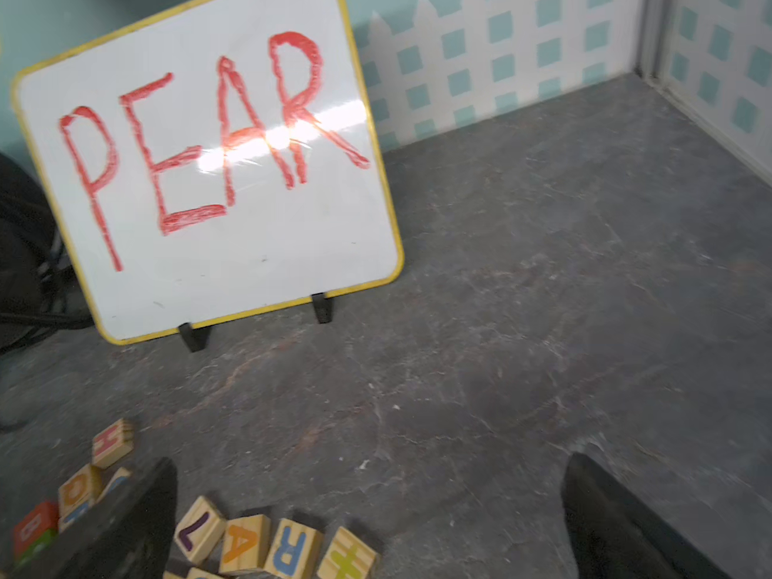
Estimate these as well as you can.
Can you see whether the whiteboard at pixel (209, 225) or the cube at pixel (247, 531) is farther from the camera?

The whiteboard.

